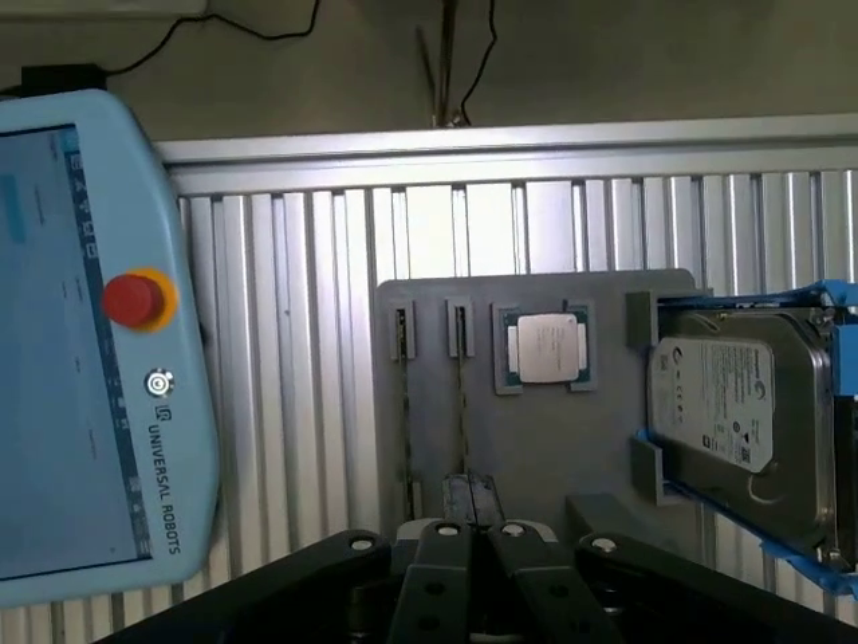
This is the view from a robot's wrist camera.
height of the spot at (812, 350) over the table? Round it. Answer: 6 inches
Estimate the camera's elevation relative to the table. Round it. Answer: 14 inches
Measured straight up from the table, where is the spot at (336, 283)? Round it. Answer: 0 inches
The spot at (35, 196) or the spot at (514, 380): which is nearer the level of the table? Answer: The spot at (514, 380)
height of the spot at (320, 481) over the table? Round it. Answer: 0 inches
